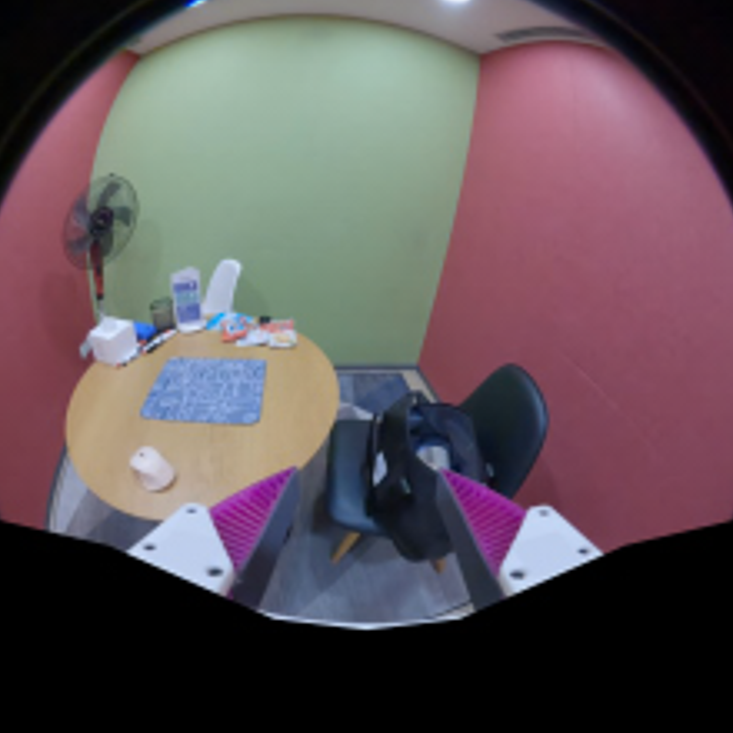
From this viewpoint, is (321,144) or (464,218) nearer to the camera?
(321,144)

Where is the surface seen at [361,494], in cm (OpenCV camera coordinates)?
(-1.5, 37.5, 79.7)

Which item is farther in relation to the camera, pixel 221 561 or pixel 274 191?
pixel 274 191

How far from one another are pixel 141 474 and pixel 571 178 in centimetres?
160.6

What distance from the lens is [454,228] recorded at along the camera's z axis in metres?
1.63

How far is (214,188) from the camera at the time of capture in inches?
46.72

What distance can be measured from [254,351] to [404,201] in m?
1.29

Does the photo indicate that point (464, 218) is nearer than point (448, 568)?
No

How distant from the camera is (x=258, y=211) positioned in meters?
1.34

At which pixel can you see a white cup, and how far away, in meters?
[151,468], 0.378 meters

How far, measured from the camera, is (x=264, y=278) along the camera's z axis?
1574 mm

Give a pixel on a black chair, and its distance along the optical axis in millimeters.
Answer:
(501, 414), 798 millimeters

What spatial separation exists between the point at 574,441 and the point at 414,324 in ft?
4.44

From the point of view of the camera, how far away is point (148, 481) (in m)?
0.37

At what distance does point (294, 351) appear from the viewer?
2.747 ft

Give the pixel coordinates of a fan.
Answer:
(111,218)

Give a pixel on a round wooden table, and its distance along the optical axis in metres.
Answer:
(288, 421), 0.602 metres

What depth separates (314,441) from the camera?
0.57 metres

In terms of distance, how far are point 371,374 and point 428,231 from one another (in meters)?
1.08

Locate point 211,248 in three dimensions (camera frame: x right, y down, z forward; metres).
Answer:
(-0.873, -0.665, 1.377)

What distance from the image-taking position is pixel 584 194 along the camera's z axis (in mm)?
718
